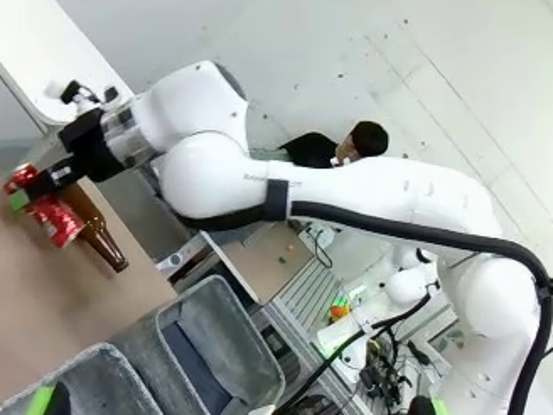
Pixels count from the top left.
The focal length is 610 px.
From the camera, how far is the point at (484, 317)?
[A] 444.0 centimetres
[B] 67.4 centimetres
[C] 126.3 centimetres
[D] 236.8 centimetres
B
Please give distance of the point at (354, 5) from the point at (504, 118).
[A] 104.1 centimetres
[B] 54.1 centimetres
A
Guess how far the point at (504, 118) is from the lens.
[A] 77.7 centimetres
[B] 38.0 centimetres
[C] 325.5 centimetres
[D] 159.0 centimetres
C
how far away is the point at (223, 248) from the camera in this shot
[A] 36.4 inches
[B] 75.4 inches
B
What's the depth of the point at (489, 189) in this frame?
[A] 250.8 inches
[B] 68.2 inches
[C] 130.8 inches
C
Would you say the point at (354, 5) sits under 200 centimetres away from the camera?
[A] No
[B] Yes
A
